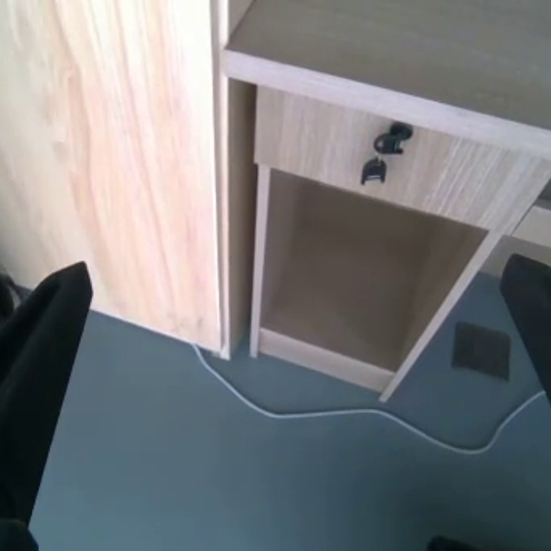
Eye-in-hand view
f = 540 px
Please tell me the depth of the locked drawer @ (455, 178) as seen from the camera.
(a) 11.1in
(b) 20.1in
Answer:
(b)
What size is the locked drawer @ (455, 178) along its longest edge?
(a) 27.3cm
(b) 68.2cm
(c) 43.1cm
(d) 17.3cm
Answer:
(a)
